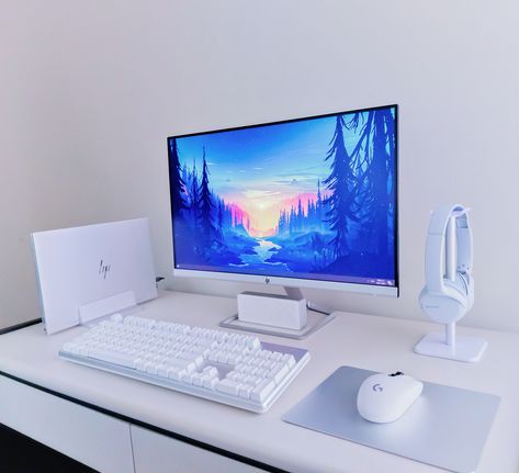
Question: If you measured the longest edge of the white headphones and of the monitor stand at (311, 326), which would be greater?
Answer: monitor stand

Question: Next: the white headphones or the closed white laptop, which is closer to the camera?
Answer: white headphones

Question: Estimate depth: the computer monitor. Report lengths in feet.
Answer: 4.1

